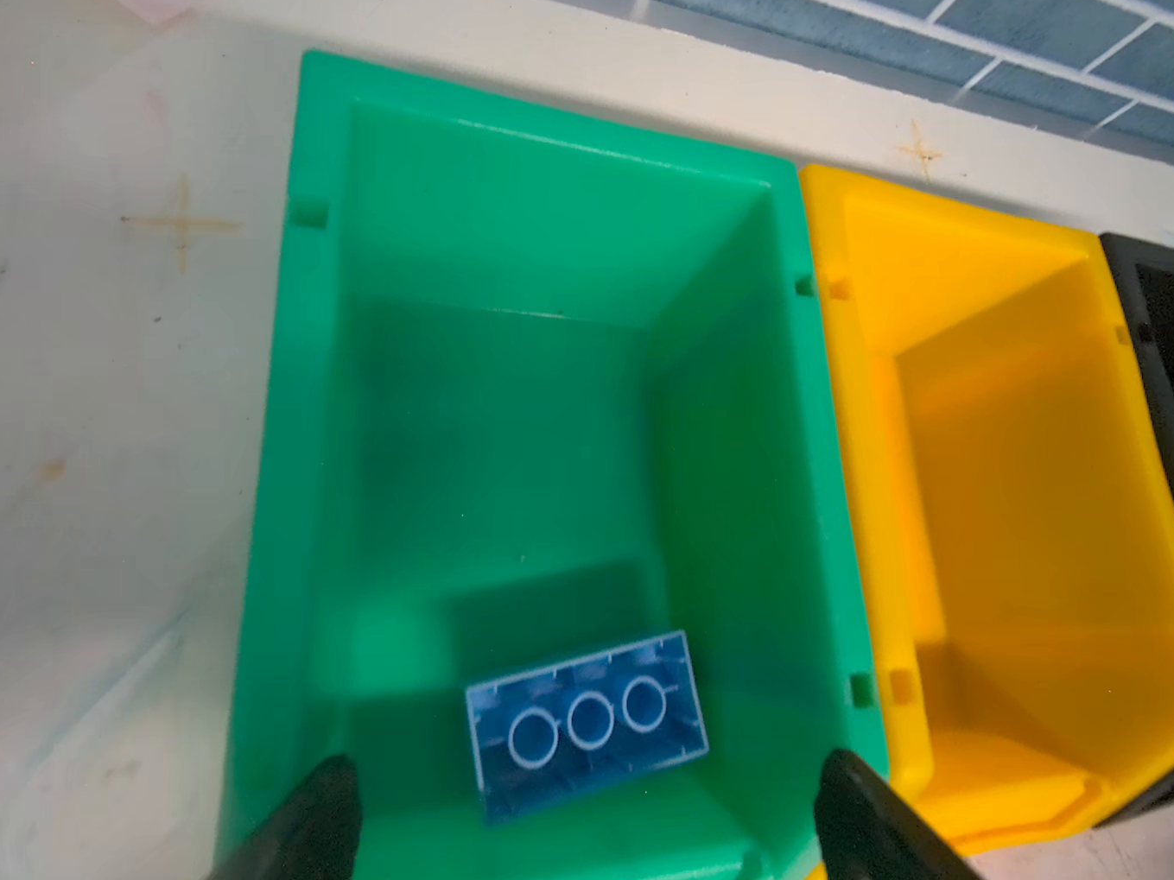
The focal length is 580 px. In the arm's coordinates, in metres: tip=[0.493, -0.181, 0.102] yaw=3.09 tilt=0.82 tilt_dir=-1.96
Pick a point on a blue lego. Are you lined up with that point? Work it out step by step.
Blue lego: pixel (591, 722)
Going straight down, the gripper lands at: (500, 727)
Gap right in the image: about 0.025 m
Gap up in the image: about -0.001 m
Image right, in the arm's axes = (cos(yaw), sin(yaw)) = (cos(3.09), sin(3.09)) = (-0.999, 0.052)
Image up, in the arm's axes = (-sin(yaw), cos(yaw)) = (-0.052, -0.999)
Move = gap right * image right + gap up * image up = 0.025 * (-0.999, 0.052) + (-0.001) * (-0.052, -0.999) = (-0.025, 0.002) m
Target = tip + move = (0.493, -0.181) + (-0.025, 0.002) = (0.468, -0.179) m
Distance to move = sqrt((-0.025)^2 + 0.002^2) = 0.025 m
Lined up (within 0.02 m)? 0.025 >= 0.02, so no
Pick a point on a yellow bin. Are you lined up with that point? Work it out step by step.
Yellow bin: pixel (1051, 667)
Going straight down, the gripper lands at: (500, 727)
Gap right in the image: about 0.184 m
Gap up in the image: about 0.009 m
Image right, in the arm's axes = (cos(yaw), sin(yaw)) = (cos(3.09), sin(3.09)) = (-0.999, 0.052)
Image up, in the arm's axes = (-sin(yaw), cos(yaw)) = (-0.052, -0.999)
Move = gap right * image right + gap up * image up = 0.184 * (-0.999, 0.052) + 0.009 * (-0.052, -0.999) = (-0.184, 0.001) m
Target = tip + move = (0.493, -0.181) + (-0.184, 0.001) = (0.309, -0.180) m
Distance to move = sqrt((-0.184)^2 + 0.001^2) = 0.184 m
Lined up (within 0.02 m)? 0.184 >= 0.02, so no
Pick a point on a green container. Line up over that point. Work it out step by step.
Green container: pixel (550, 463)
Going straight down, the gripper lands at: (500, 727)
Gap right in the image: about 0.017 m
Gap up in the image: about 0.070 m
Image right, in the arm's axes = (cos(yaw), sin(yaw)) = (cos(3.09), sin(3.09)) = (-0.999, 0.052)
Image up, in the arm's axes = (-sin(yaw), cos(yaw)) = (-0.052, -0.999)
Move = gap right * image right + gap up * image up = 0.017 * (-0.999, 0.052) + 0.070 * (-0.052, -0.999) = (-0.021, -0.069) m
Target = tip + move = (0.493, -0.181) + (-0.021, -0.069) = (0.472, -0.250) m
Distance to move = sqrt((-0.021)^2 + (-0.069)^2) = 0.072 m
Lined up before moving (within 0.02 m)? 0.072 >= 0.02, so no
